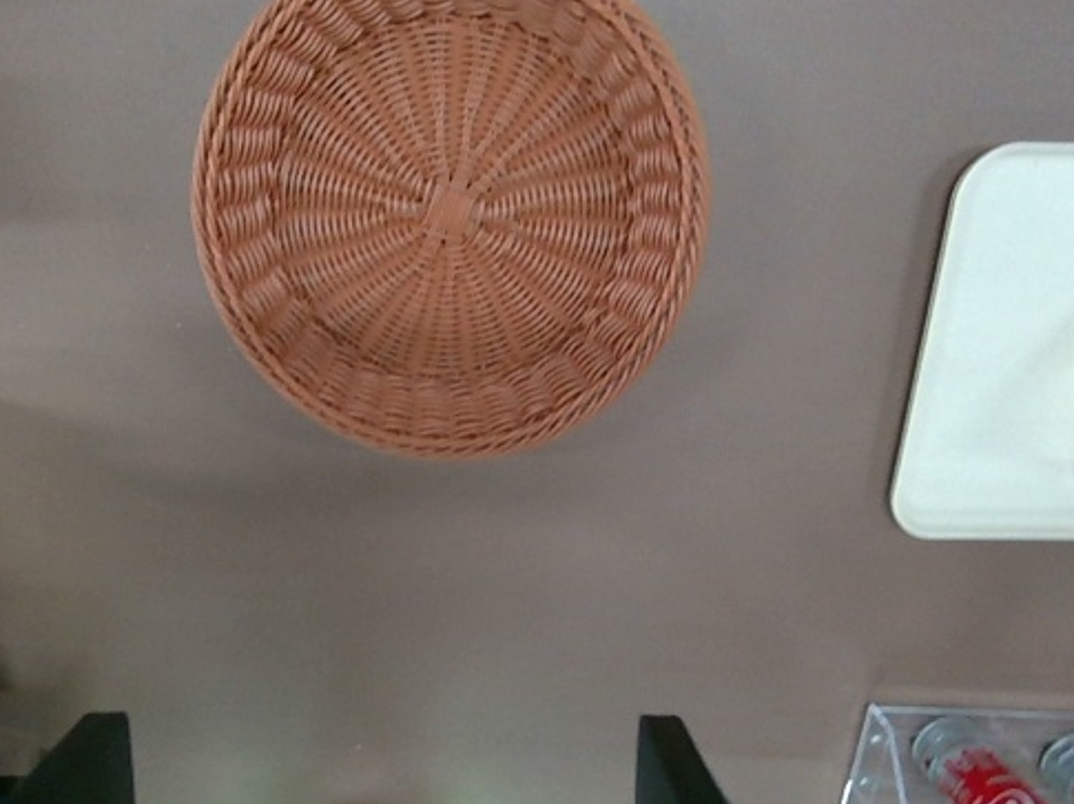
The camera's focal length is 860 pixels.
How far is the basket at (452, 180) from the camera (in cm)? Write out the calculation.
Real size ≈ 29.1 cm
Edge pixels: (266, 377), (636, 8)
Size in the image = √((636 - 266)² + (377 - 8)²) = 523 px
Distance = focal length · real size / size in the image = 860 · 29.1 / 523 = 47.9 cm
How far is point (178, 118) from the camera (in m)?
0.523
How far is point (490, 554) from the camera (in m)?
0.627
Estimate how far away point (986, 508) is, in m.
0.611
